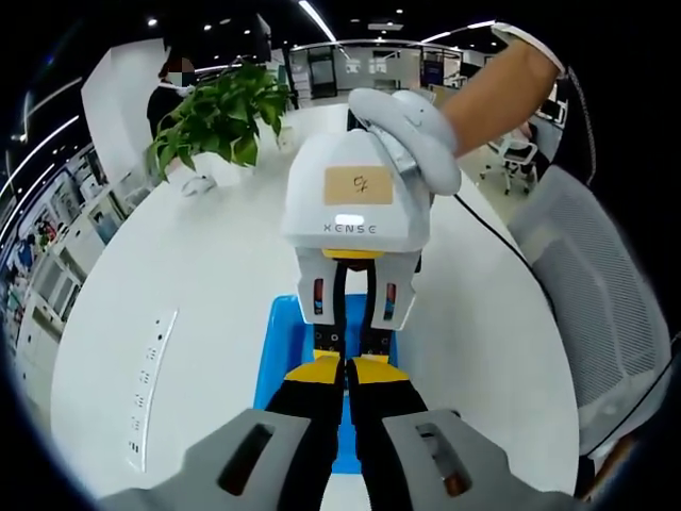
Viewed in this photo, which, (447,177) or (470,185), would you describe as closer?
(447,177)

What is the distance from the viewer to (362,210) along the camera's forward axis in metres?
0.078

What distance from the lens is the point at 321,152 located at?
0.084 meters

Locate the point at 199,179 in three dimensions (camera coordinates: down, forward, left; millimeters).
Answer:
(-228, 533, 422)

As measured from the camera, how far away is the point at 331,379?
0.084 meters

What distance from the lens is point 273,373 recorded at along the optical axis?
19.0cm

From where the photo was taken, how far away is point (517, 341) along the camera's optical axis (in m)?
0.205

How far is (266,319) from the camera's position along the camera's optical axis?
0.267 m

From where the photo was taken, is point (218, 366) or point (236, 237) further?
point (236, 237)

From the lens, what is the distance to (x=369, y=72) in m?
4.278

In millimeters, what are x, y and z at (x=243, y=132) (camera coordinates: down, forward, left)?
(-284, 418, 228)

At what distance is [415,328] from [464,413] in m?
0.118

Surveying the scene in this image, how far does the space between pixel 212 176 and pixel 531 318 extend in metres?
0.778

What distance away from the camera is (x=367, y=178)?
78 mm

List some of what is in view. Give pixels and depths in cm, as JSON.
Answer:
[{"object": "container", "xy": [280, 350], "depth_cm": 21.3}]

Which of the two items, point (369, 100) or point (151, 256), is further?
point (151, 256)

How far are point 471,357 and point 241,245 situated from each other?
0.391 meters

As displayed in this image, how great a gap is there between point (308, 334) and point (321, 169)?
0.208 metres
